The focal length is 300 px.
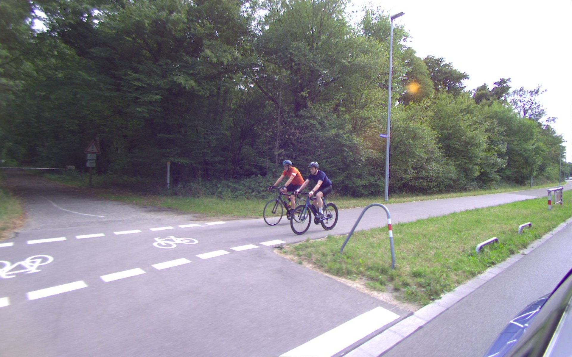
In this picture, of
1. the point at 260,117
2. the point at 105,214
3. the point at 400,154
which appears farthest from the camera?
the point at 260,117

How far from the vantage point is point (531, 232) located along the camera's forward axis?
24.9 ft

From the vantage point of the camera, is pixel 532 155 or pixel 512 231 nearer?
pixel 512 231

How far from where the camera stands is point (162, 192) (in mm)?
13721

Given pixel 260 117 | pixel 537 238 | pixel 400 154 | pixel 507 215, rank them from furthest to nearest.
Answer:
1. pixel 260 117
2. pixel 400 154
3. pixel 507 215
4. pixel 537 238

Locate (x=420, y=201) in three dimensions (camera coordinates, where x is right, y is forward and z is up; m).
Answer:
(6.82, 14.61, -1.27)

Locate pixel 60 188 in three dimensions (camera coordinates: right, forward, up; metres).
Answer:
(-12.47, 16.60, -0.70)

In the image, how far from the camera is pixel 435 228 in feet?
26.3

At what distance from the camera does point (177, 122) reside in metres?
13.7

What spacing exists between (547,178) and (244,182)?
6194cm

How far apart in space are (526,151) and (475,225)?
33.1m

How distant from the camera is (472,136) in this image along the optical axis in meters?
22.4

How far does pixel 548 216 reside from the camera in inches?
430

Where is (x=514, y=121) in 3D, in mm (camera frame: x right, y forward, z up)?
(28767, 36648, 6360)

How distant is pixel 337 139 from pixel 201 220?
27.3 feet

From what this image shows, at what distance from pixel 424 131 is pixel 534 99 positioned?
1822 inches

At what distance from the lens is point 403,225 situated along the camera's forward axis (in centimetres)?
814

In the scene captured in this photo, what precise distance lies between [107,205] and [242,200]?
4.74m

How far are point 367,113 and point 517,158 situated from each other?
115ft

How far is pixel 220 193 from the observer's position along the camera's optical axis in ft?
41.6

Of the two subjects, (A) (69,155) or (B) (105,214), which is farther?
(A) (69,155)

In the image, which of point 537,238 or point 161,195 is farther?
point 161,195

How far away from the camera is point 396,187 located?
835 inches
